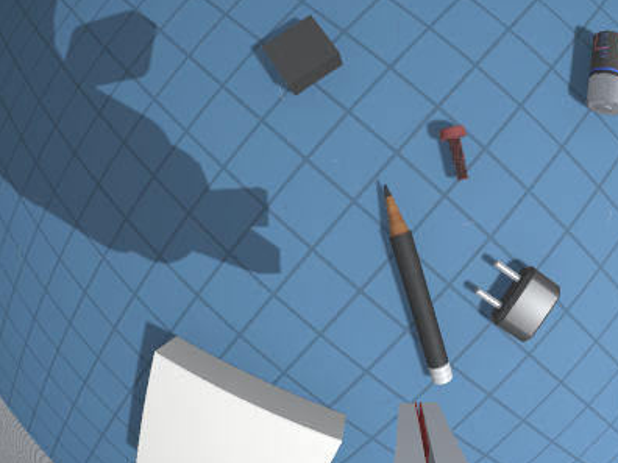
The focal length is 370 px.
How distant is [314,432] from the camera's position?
194mm

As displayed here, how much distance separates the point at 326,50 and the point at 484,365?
209 mm

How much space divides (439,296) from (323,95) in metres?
0.14

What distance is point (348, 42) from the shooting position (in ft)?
0.67

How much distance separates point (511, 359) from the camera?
0.20 meters

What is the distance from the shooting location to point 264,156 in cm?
21.8

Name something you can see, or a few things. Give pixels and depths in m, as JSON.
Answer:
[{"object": "charger", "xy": [523, 301], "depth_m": 0.180}, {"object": "bolt", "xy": [456, 148], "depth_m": 0.188}, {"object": "marker", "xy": [417, 293], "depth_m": 0.195}, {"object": "battery", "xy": [609, 74], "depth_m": 0.152}, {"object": "box", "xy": [233, 441], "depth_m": 0.205}, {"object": "block", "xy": [303, 55], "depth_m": 0.189}]

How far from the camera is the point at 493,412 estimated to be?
8.03 inches

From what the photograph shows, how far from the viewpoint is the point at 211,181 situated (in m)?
0.23

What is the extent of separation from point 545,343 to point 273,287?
0.17m

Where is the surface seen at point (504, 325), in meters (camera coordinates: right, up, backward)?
(0.108, -0.054, -0.184)

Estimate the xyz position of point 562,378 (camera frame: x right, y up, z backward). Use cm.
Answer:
(16.3, -10.1, -19.4)

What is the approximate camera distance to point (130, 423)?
25.7 centimetres

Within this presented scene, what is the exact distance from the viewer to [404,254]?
7.67 inches
